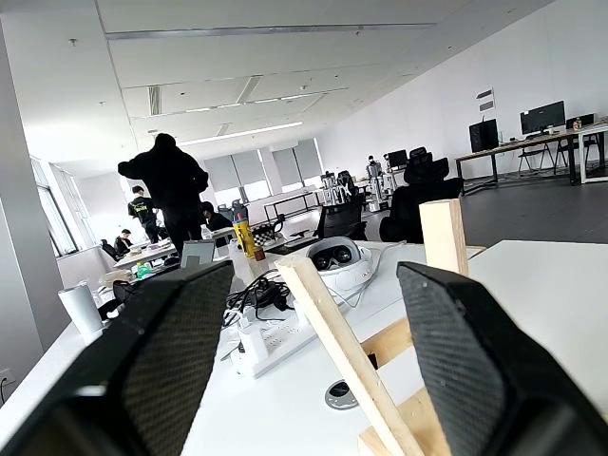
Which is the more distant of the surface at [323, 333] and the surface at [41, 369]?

the surface at [41, 369]

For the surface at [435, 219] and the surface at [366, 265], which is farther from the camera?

the surface at [366, 265]

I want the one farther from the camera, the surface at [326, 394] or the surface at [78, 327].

the surface at [78, 327]

